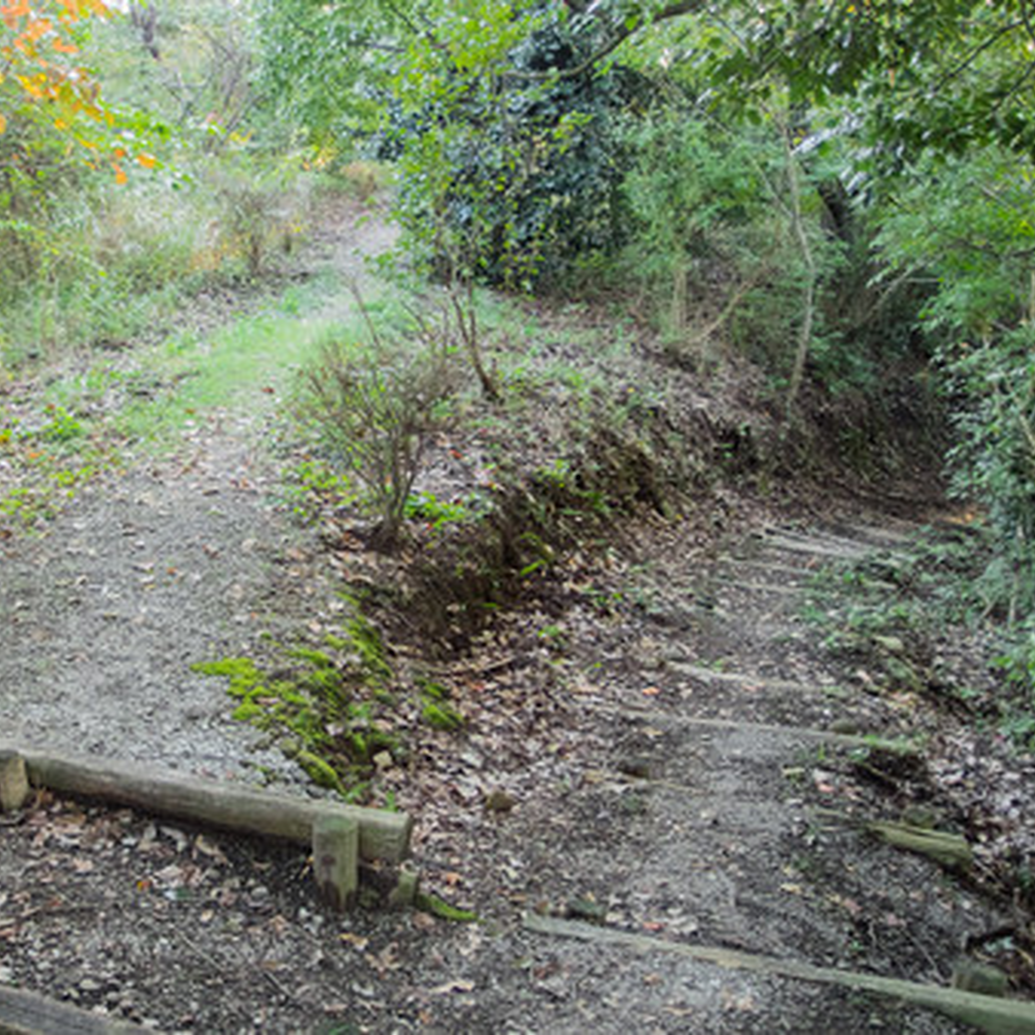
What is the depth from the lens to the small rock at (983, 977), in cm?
367.4
